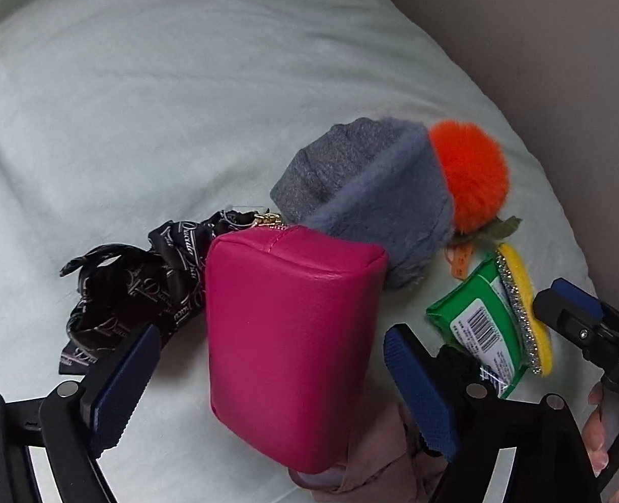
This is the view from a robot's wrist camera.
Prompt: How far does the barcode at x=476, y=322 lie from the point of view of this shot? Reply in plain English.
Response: 17.2 cm.

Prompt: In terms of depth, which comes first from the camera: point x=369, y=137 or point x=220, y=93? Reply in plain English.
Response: Point x=369, y=137 is the nearer one.

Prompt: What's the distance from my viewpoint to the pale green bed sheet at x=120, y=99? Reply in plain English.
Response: I'd estimate 14.8 cm.

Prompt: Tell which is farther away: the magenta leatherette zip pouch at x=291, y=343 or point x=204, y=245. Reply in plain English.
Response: Farther: point x=204, y=245

